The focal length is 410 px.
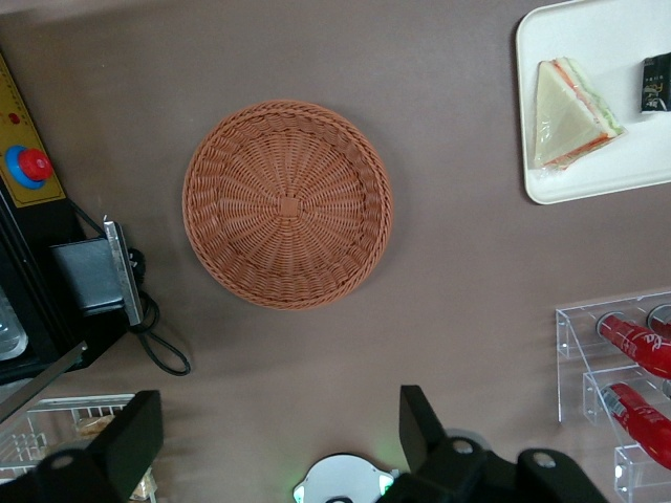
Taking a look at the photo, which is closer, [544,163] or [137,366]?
[544,163]

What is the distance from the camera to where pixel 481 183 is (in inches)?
23.92

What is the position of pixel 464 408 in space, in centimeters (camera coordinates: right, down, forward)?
(22.3, 26.7, 71.4)

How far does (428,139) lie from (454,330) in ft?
1.02

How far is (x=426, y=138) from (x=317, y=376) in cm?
42.7

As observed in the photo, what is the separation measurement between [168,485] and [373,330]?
0.50 meters

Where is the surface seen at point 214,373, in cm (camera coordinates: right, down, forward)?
(-21.5, 20.2, 70.2)

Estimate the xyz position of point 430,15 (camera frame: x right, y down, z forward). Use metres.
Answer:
(0.125, -0.327, 0.547)

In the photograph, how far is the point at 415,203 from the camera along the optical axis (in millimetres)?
617

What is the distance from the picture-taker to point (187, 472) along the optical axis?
0.76 m

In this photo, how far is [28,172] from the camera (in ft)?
1.77

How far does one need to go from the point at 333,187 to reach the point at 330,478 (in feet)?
1.66

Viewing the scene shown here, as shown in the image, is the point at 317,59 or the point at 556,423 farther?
the point at 556,423

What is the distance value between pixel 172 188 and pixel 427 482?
2.017 ft

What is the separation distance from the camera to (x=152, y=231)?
634 mm

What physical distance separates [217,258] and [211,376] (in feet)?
0.77

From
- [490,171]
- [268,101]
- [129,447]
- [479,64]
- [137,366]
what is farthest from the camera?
[137,366]

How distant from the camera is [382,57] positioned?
22.12 inches

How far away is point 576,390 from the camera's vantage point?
70.1cm

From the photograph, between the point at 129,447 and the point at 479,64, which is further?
the point at 479,64

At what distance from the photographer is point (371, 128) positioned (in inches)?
23.11

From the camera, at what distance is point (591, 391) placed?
697 mm

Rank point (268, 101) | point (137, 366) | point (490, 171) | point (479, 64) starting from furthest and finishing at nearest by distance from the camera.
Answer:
point (137, 366) → point (490, 171) → point (479, 64) → point (268, 101)
